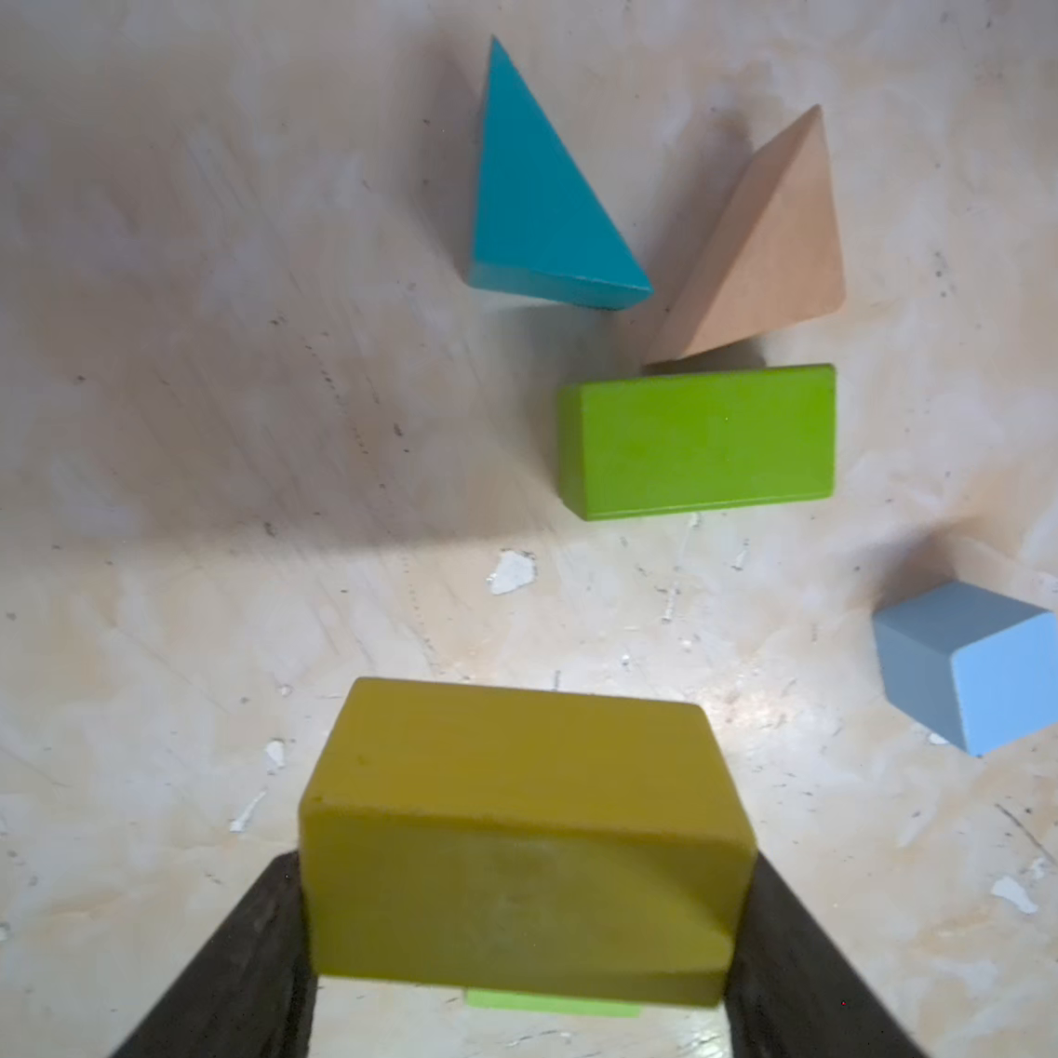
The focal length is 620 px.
Measured from the camera, the small green block near (x=705, y=439) is 5in away.
The maximum extent of the larger yellow block near (x=526, y=831) is roughly 2in.
The distance between the camera and the larger yellow block near (x=526, y=831) comes out to 3in.
